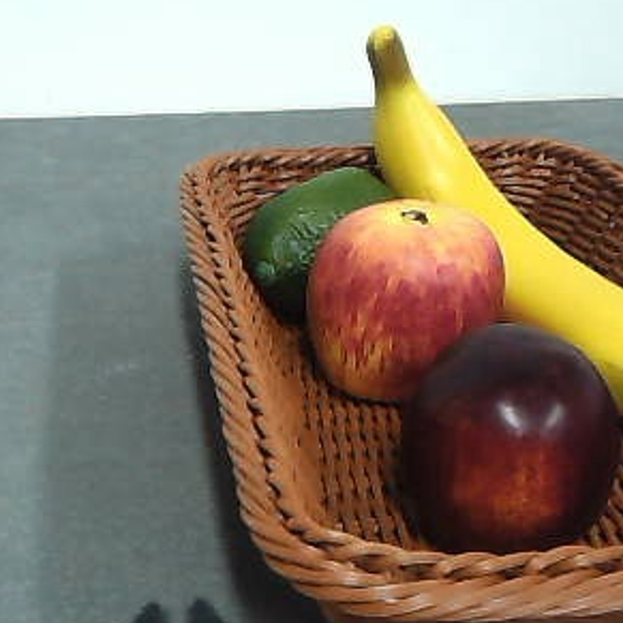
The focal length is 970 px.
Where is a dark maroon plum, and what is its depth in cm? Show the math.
Pixel: (510, 435)
Opposite edges: (401, 438), (619, 438)
Size in the image = 619 - 401 = 218 px
Physical size ≈ 6.1 cm
Depth = focal length · physical size / size in the image = 970 · 6.1 / 218 = 27.1 cm
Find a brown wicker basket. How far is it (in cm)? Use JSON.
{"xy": [484, 591], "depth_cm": 20.9}
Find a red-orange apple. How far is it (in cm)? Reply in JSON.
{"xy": [403, 296], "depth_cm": 32.5}
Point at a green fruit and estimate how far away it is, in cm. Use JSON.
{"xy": [302, 228], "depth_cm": 39.1}
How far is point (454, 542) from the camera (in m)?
0.290
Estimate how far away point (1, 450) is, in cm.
35.4
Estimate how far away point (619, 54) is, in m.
0.724
